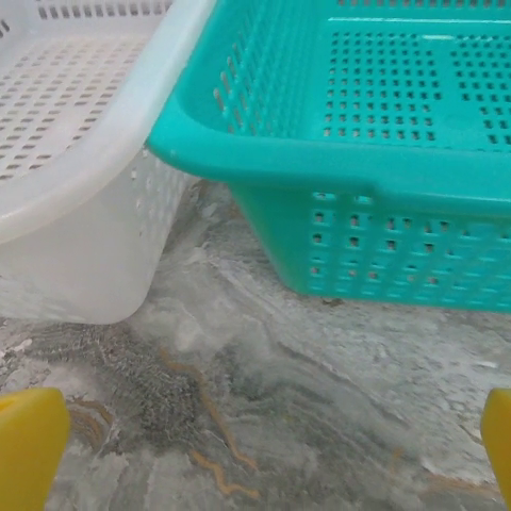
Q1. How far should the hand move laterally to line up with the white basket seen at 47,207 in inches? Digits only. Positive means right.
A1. -1.8

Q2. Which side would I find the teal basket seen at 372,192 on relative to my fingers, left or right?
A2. right

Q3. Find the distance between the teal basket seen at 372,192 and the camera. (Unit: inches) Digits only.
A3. 3.4

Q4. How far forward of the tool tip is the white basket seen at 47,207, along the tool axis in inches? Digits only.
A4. 0.3

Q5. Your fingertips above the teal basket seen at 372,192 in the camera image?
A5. no

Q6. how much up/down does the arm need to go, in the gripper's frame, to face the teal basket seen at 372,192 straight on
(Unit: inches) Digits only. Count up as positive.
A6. +1.8

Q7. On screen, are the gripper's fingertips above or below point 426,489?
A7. above

